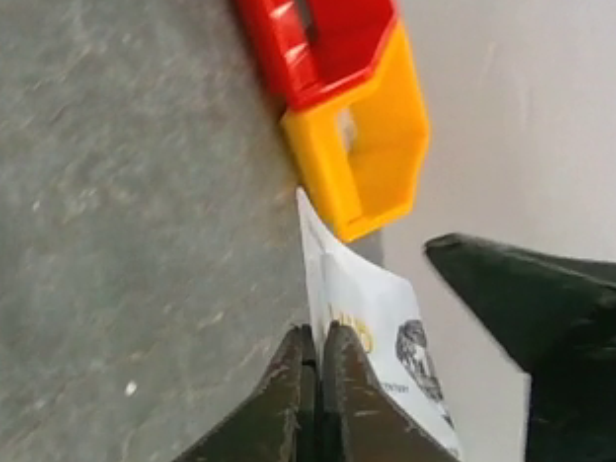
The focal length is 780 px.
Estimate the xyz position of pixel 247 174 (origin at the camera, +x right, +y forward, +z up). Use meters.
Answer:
(-0.042, 0.554, 0.040)

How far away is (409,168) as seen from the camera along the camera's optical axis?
2.282ft

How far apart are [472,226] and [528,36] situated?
0.692 feet

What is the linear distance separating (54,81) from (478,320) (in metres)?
0.24

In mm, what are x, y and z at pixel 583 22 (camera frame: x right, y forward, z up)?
(289, 806, 218)

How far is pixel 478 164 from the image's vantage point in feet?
2.74

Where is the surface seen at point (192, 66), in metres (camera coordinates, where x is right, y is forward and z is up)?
(-0.074, 0.501, 0.106)

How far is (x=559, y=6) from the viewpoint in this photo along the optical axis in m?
0.81

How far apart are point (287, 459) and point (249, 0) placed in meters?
0.51

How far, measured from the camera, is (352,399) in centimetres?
10.6

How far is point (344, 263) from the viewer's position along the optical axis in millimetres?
164

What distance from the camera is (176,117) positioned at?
0.48 m

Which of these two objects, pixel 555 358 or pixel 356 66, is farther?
pixel 356 66

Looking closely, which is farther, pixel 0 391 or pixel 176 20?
pixel 176 20

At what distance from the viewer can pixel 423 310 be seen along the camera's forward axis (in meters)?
0.84

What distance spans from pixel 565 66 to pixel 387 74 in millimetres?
215

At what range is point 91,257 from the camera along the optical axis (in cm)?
38.4

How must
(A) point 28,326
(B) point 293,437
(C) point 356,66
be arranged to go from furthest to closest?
(C) point 356,66, (A) point 28,326, (B) point 293,437

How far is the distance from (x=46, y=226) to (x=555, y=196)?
0.59m

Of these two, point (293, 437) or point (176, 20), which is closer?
point (293, 437)

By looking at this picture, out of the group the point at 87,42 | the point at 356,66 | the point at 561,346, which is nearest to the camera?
the point at 561,346

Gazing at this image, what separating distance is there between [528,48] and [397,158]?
0.747 ft

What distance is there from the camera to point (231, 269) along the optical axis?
20.30 inches
